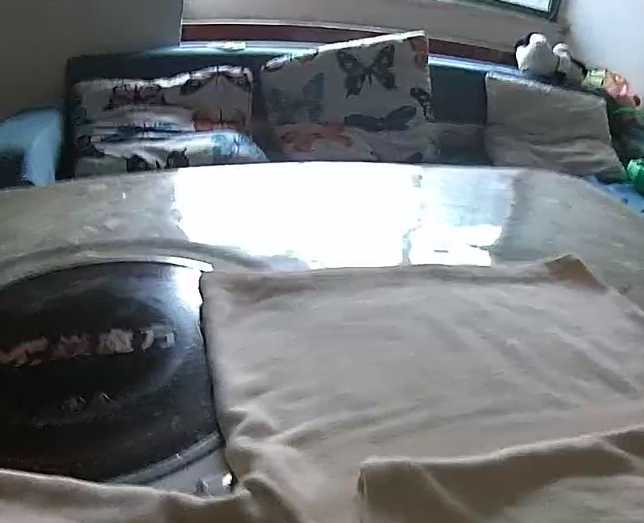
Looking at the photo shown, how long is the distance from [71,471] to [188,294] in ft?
0.527

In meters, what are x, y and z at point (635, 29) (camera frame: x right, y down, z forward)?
(1.419, -1.210, 2.420)

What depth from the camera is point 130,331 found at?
0.325 meters

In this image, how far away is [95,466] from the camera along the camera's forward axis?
0.225 meters

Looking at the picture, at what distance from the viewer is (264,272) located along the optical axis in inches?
15.05

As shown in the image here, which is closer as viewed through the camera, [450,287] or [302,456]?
[302,456]

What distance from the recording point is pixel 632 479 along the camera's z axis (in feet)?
0.710

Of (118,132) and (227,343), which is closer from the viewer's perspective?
(227,343)

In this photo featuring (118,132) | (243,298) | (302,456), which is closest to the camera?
(302,456)

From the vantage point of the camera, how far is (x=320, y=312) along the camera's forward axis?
342mm

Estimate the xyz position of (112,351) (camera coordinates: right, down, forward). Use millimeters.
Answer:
(-115, 44, 305)

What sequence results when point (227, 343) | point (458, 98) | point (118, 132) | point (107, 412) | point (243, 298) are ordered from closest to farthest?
1. point (107, 412)
2. point (227, 343)
3. point (243, 298)
4. point (118, 132)
5. point (458, 98)

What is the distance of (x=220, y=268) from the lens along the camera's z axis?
40.3cm

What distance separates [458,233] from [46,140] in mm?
1358

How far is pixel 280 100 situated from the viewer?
1962 millimetres

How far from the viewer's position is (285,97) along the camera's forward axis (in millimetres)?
1959

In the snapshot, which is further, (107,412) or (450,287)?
(450,287)

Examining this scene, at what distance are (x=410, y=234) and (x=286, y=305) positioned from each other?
6.61 inches

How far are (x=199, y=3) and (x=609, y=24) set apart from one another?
194.5 cm

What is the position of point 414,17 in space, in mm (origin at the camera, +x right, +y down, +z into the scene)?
(404, -1223, 2727)

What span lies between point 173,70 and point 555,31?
6.913ft

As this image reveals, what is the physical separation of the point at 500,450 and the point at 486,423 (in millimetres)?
32

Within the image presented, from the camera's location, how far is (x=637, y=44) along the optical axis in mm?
2424
